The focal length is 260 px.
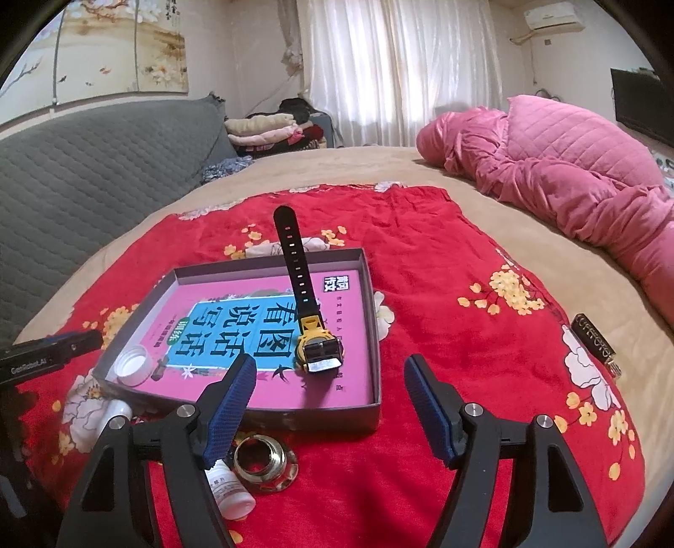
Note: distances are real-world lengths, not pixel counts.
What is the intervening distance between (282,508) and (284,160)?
150.0 cm

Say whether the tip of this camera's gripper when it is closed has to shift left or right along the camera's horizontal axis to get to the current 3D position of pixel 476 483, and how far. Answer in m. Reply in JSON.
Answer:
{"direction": "right", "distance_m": 0.034}

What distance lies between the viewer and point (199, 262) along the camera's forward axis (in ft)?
1.360

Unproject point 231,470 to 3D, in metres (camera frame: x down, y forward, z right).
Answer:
(0.134, 0.149, -0.075)

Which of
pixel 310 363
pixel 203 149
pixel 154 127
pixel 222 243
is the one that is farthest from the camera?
pixel 203 149

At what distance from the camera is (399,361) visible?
0.222 metres

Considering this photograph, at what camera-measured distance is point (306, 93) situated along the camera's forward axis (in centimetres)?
212.2

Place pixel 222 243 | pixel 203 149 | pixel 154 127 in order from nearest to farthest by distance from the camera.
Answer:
pixel 222 243 → pixel 154 127 → pixel 203 149

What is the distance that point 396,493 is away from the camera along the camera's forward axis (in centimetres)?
12.8

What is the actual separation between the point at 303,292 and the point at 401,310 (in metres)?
0.109

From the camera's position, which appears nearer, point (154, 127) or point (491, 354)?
point (491, 354)

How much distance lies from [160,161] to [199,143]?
0.389m

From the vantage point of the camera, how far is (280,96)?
83.97 inches

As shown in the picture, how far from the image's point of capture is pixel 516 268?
1.034 ft

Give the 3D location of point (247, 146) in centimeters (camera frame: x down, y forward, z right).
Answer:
(-105.0, 163.3, -62.6)

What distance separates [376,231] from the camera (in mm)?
439

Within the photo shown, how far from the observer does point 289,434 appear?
0.579 feet

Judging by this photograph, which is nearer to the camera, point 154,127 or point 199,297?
point 199,297

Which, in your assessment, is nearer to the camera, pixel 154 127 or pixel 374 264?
pixel 374 264

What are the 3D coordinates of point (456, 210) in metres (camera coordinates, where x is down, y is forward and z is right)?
(-0.173, 0.506, 0.273)

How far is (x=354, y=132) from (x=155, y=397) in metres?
2.826

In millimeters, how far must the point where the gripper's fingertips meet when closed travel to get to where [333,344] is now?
13

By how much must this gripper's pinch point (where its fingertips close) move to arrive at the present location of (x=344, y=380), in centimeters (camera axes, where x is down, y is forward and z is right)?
(3.9, 7.8, 0.9)

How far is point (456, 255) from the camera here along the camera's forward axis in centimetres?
36.2

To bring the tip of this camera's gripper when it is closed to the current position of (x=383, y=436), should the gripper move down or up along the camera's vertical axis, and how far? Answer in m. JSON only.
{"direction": "down", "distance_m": 0.072}

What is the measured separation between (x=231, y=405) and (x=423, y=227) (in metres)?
0.430

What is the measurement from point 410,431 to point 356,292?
173 millimetres
